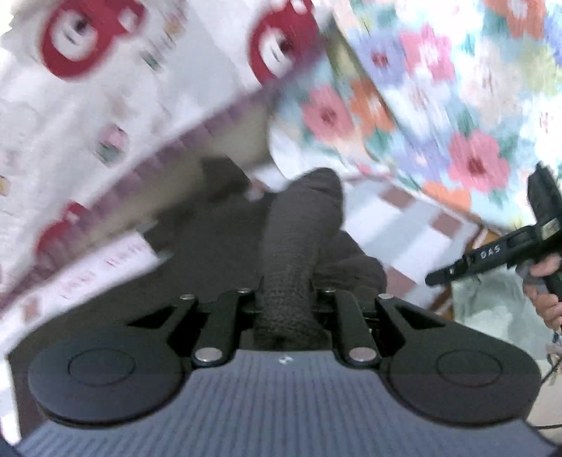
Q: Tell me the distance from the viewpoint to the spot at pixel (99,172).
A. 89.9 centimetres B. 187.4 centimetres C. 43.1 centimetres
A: C
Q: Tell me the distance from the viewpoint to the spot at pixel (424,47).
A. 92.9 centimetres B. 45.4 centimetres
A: B
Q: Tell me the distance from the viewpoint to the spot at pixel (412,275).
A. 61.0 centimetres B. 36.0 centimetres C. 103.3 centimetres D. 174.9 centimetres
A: B
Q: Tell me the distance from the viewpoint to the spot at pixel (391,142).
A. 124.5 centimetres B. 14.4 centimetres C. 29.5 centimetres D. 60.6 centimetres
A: D
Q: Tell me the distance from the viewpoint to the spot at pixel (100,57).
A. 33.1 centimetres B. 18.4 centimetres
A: A
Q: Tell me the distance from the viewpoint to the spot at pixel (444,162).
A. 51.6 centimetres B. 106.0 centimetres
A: A
